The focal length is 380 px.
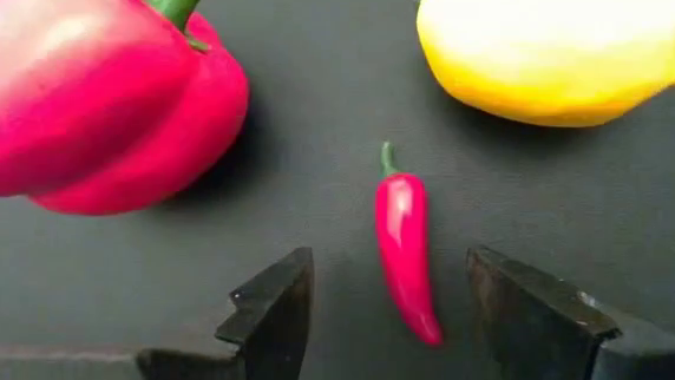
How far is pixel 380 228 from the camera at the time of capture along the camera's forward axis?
0.116 m

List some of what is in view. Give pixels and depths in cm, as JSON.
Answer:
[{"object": "lemon", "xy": [557, 48], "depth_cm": 8.5}, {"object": "red pepper", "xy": [90, 96], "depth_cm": 8.5}]

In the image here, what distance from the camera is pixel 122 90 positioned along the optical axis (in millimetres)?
87

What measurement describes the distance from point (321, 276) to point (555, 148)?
0.289ft

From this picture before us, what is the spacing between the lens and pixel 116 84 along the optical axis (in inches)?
3.40

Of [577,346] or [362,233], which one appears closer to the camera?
[577,346]

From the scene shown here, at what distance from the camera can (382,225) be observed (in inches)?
4.53

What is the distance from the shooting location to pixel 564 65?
0.086m

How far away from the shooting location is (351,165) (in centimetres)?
13.4

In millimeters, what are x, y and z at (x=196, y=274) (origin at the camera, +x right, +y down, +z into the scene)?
(-51, 31, 140)

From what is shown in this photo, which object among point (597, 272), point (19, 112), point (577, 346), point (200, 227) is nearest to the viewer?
point (577, 346)

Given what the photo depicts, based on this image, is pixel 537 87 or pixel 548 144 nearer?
pixel 537 87

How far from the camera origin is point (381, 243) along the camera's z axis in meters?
0.116

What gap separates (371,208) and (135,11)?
0.279 feet

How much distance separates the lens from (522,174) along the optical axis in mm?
122

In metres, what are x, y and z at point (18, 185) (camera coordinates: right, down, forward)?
(-0.080, -0.001, 0.098)

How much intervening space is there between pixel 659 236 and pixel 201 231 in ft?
0.496

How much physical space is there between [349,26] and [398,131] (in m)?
0.045
